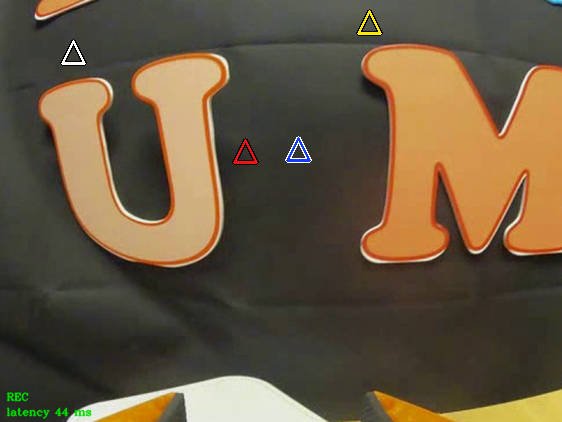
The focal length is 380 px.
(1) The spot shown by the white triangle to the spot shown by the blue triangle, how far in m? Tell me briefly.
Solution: ~0.395 m
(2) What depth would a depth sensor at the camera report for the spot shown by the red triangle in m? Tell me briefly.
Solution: 0.462 m from the camera.
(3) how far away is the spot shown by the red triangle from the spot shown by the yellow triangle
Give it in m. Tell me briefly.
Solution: Best guess: 0.258 m.
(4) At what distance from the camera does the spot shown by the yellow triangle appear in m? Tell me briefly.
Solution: Roughly 0.426 m.
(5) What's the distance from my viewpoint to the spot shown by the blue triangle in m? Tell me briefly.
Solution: That's 0.458 m.
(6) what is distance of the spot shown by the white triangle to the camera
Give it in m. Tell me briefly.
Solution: The depth is 0.466 m.
